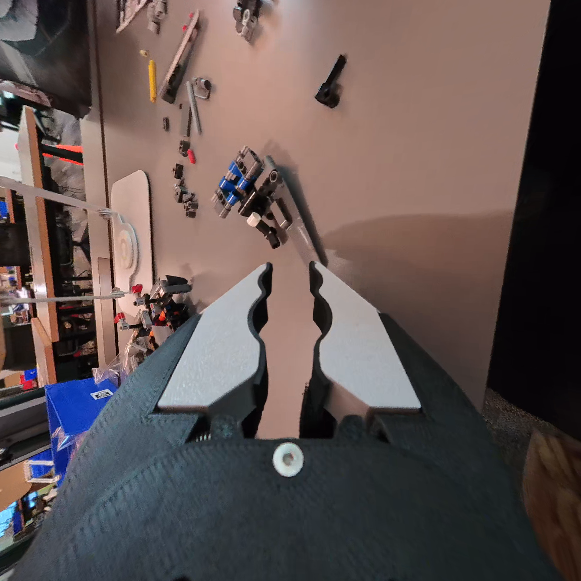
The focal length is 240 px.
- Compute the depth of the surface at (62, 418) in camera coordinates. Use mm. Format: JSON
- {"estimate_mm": 398}
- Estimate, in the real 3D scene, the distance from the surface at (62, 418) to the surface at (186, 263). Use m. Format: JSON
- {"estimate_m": 0.361}
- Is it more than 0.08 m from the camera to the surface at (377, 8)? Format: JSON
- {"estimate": true}
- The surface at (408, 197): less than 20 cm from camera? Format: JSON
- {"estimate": true}
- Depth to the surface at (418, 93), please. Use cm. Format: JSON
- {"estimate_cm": 12.4}
